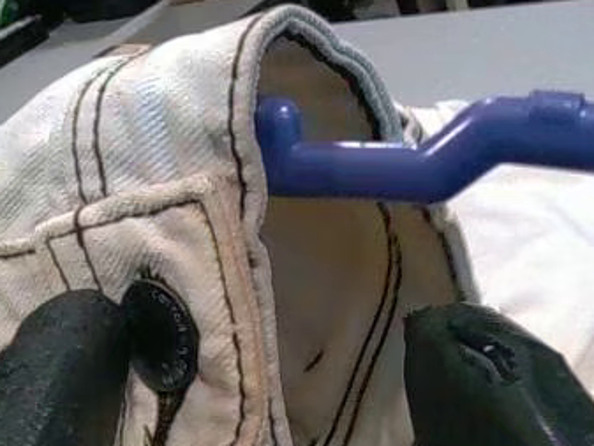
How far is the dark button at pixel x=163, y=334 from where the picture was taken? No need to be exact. 9 centimetres
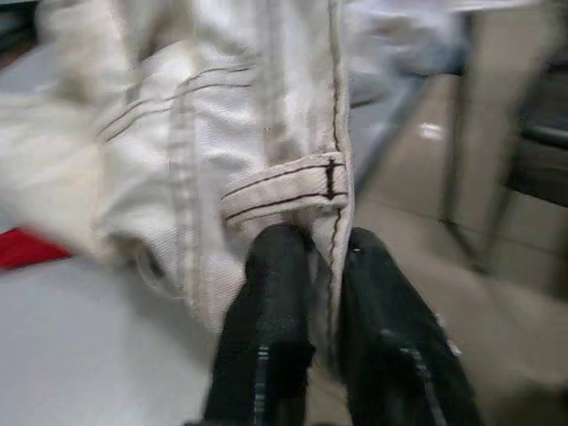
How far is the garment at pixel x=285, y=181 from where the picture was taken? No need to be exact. 9 centimetres
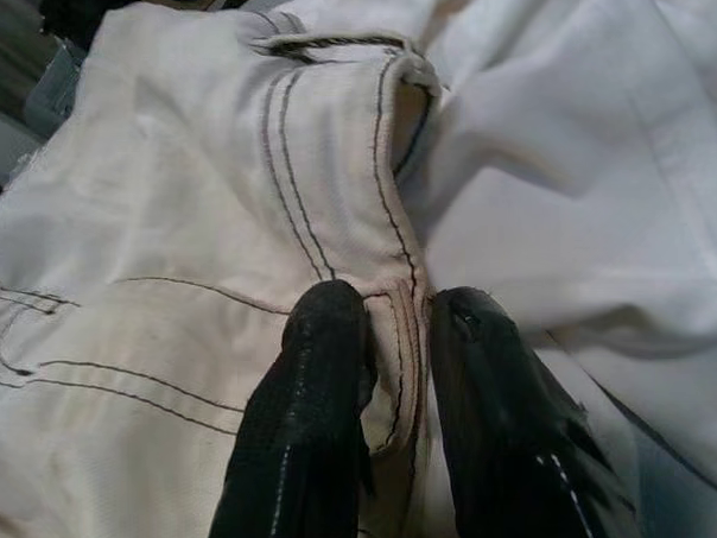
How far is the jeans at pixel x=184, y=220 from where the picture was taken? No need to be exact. 14 centimetres
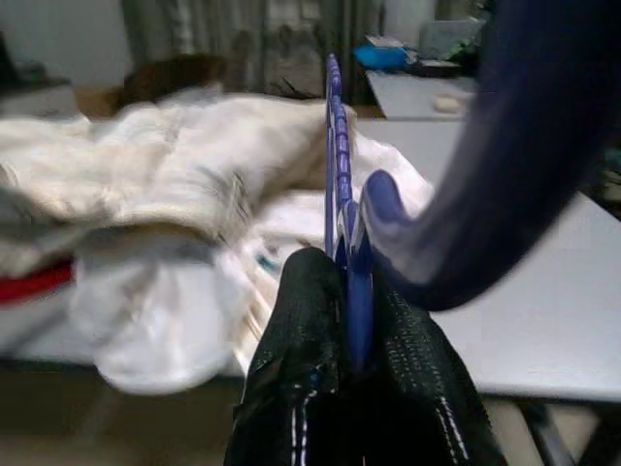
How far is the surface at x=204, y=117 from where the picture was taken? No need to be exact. 42 centimetres
